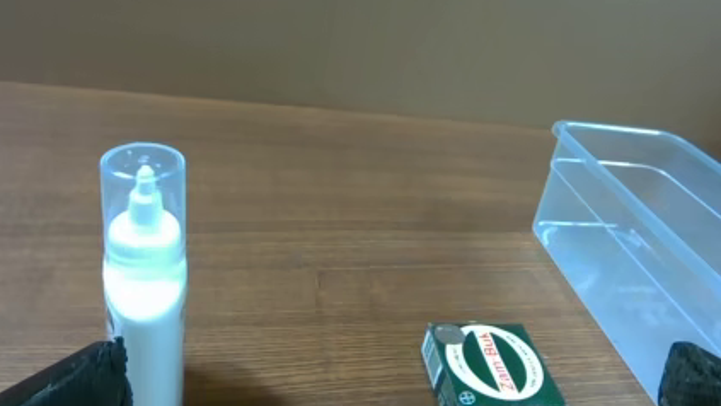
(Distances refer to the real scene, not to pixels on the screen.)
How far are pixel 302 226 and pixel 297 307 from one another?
3.51 inches

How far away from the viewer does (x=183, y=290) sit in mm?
226

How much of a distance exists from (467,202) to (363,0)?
23.6 centimetres

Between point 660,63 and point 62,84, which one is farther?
point 660,63

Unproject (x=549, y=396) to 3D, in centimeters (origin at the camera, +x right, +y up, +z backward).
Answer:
(10.1, -10.3, -29.3)

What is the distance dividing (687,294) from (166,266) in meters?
0.28

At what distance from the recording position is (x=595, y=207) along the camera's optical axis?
39.0 centimetres

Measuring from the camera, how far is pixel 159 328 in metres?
0.22

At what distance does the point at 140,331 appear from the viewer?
0.21 m

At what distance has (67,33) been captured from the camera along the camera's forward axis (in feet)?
1.78

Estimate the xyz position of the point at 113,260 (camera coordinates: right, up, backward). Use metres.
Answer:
(-0.089, -0.020, -0.208)

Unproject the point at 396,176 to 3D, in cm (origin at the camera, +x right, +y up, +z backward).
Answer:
(3.5, 2.5, -52.3)

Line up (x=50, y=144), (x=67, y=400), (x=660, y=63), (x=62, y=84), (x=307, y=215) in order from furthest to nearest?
(x=660, y=63) → (x=62, y=84) → (x=50, y=144) → (x=307, y=215) → (x=67, y=400)

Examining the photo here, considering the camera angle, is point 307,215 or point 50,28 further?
point 50,28

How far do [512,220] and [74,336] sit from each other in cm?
34.6

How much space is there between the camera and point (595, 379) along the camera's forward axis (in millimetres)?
344

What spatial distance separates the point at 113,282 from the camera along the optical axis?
21.1 centimetres

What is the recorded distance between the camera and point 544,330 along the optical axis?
1.232ft

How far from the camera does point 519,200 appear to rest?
1.718ft

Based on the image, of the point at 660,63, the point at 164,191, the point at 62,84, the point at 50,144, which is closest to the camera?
the point at 164,191

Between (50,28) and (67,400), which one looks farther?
(50,28)

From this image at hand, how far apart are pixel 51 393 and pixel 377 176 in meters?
0.45

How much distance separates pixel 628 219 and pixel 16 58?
22.25 inches
